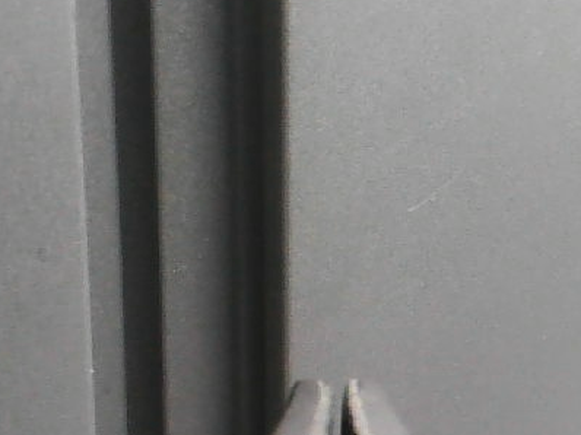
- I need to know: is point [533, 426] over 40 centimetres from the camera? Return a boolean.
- false
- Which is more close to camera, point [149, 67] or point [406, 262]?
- point [149, 67]
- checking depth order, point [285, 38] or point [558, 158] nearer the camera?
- point [285, 38]
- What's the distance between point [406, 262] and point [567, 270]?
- 6.9 centimetres
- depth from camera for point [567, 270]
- 22.9 centimetres
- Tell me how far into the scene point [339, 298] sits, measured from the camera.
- 18.3 centimetres
